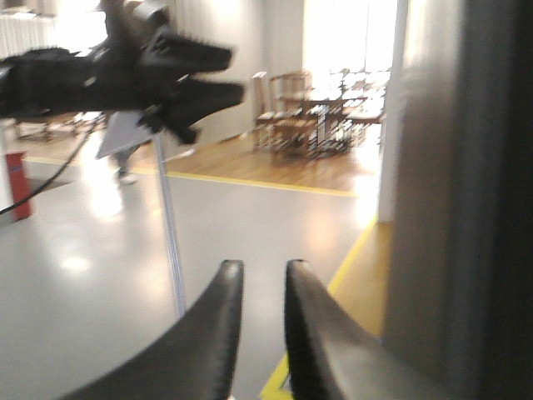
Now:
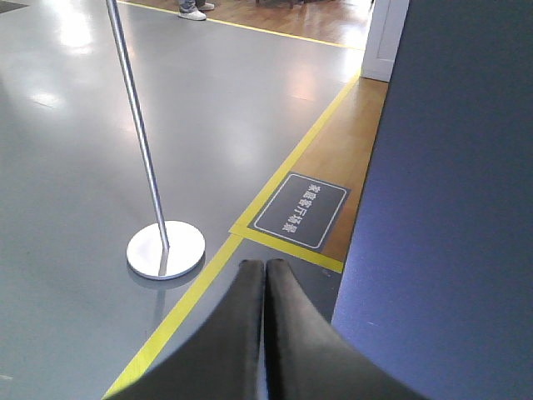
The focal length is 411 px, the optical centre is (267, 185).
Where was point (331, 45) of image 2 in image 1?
[345, 196]
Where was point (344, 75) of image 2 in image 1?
[360, 222]
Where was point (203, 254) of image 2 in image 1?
out of view
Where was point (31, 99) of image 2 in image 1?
[67, 268]
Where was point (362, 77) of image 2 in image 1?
[378, 223]
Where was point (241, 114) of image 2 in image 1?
[265, 266]
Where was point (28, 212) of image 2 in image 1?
[58, 382]
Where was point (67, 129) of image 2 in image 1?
[99, 293]
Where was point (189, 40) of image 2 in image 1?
[213, 201]
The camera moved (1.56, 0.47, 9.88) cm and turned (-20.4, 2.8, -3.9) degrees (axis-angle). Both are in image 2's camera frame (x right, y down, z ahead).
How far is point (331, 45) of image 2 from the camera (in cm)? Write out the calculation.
Match in image 1: (345, 196)
Lens distortion: small
With the camera's turn undone = (345, 196) rotated by (20.4, -2.8, 3.9) degrees = (332, 50)
Disparity in y = 50 - 45 = 5 px, too small to triangulate
Estimated depth ≈ 358.0 cm
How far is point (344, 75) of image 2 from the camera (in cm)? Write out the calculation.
Match in image 1: (360, 222)
Lens distortion: small
With the camera's turn undone = (360, 222) rotated by (20.4, -2.8, 3.9) degrees = (344, 79)
Disparity in y = 79 - 75 = 4 px, too small to triangulate
Estimated depth ≈ 303.0 cm
